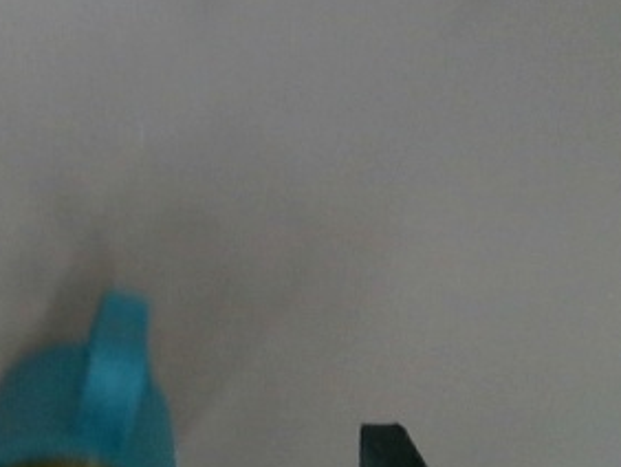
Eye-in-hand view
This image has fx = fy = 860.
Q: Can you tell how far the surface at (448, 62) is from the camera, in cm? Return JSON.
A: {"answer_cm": 32.5}
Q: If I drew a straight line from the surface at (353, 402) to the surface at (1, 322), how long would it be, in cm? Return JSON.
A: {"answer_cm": 14.2}
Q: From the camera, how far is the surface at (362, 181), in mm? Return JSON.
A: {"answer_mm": 332}
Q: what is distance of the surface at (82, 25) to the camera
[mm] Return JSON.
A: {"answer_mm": 299}
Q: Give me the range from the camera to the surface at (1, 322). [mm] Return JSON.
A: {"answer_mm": 321}
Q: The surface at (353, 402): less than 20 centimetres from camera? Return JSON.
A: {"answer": false}
